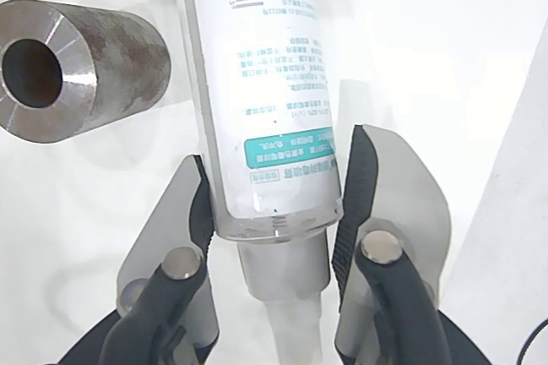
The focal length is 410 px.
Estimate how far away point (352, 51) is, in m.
0.144
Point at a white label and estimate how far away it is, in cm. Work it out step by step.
Location: (257, 24)
Edge pixels: (203, 59), (319, 41)
Size in pixels = sqrt((319 - 203)**2 + (59 - 41)**2) = 117 px
Actual size ~ 2.9 cm
Distance = focal length * actual size / size in pixels = 410 * 2.9 / 117 = 10.2 cm
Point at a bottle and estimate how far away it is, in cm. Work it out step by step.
Location: (257, 77)
Edge pixels: (200, 129), (330, 108)
Size in pixels = sqrt((330 - 200)**2 + (129 - 108)**2) = 132 px
Actual size ~ 3.3 cm
Distance = focal length * actual size / size in pixels = 410 * 3.3 / 132 = 10.2 cm
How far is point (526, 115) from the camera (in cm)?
66.1
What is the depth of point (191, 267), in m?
0.085
